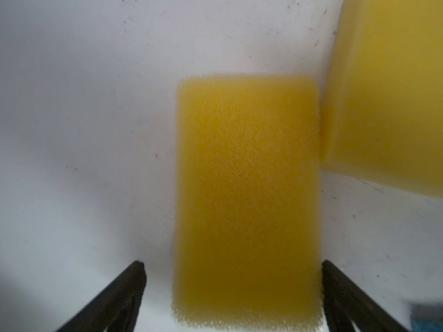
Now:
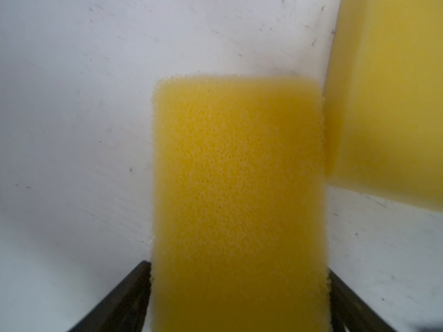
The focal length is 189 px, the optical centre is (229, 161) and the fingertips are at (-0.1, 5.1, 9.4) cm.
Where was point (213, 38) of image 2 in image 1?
[226, 42]
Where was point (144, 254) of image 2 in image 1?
[167, 227]
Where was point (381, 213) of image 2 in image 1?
[377, 198]
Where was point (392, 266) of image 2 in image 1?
[387, 247]
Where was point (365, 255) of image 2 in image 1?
[361, 235]
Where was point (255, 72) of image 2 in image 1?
[262, 71]
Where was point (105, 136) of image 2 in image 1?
[136, 127]
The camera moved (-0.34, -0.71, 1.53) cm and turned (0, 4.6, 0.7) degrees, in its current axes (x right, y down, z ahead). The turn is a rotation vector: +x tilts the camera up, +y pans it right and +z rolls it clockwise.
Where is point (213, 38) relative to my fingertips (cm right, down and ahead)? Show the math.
In image 1: (226, 42)
Lens distortion: small
Without the rotation = (226, 42) rotated by (0, -4.6, -0.7) degrees = (209, 42)
Disparity in x = 209 - 213 = -4 px, too small to triangulate
Estimated depth ≈ 10.2 cm
Right of the camera ≈ -0.9 cm
Down from the camera ≈ -6.2 cm
Offset = (right, down, depth) - fingertips = (-0.9, -6.2, 10.2) - (-0.1, 5.1, 9.4) = (-0.8, -11.3, 0.8) cm
Would closing now pinch that exact spot? no
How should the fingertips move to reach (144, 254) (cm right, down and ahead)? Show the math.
In image 1: (167, 227)
Lens distortion: small
Without the rotation = (167, 227) rotated by (0, -4.6, -0.7) degrees = (151, 230)
Disparity in y = 230 - 254 = -24 px
Pixels from centre = 230 - 161 = 69 px
Depth = (focal length * move down - pixels from centre * move ahead) / disparity = (189 * (-0.71) - 69 * 1.53) / (-24) = (-134.19 - 105.57) / (-24) = -239.76 / (-24) = 10.0 cm
Right of the camera ≈ -4.5 cm
Down from the camera ≈ 4.6 cm
Offset = (right, down, depth) - fingertips = (-4.5, 4.6, 10.0) - (-0.1, 5.1, 9.4) = (-4.4, -0.5, 0.6) cm
Would closing now pinch that exact spot? maybe
